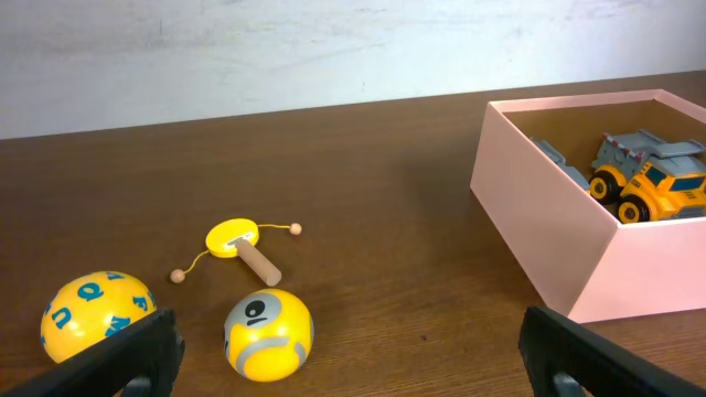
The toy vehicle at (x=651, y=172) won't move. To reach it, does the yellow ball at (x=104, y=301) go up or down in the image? up
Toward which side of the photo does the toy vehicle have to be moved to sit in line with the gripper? left
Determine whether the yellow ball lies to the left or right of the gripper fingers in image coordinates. left
